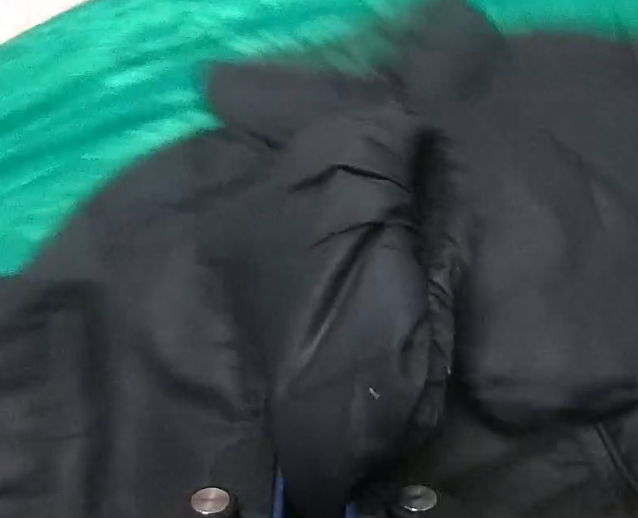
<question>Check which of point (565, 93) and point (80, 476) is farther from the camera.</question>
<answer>Point (565, 93).</answer>
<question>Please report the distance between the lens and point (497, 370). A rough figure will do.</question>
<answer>About 13 cm.</answer>
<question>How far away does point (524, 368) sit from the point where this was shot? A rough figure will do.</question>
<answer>About 13 cm.</answer>
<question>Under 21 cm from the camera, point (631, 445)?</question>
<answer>Yes.</answer>
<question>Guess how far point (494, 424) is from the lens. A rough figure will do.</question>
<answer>About 13 cm.</answer>
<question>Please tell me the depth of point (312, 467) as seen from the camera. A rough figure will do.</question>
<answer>About 9 cm.</answer>
